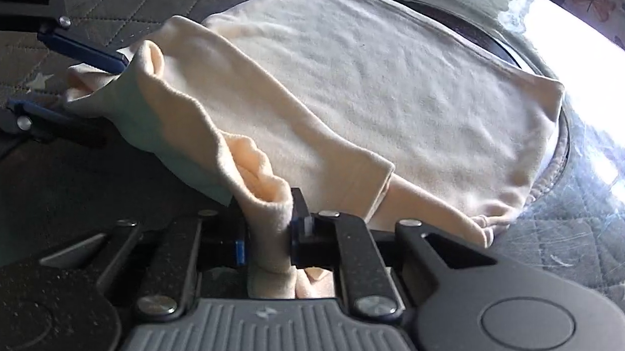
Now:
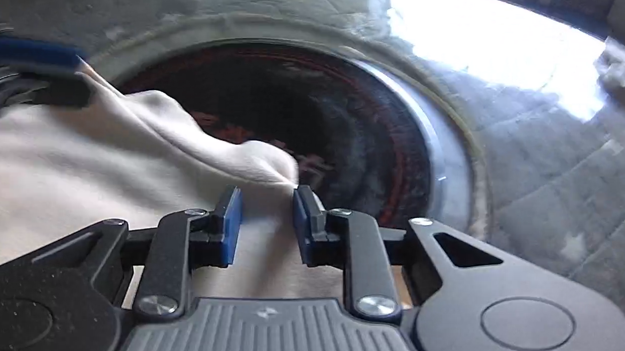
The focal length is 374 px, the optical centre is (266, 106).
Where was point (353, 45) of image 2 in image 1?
[499, 31]
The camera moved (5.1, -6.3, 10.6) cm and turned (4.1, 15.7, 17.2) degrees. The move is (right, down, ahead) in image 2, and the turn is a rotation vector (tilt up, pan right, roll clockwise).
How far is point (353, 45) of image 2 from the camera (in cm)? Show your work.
In image 1: (499, 31)
Lens distortion: too large to triangulate
Depth ≈ 29.9 cm
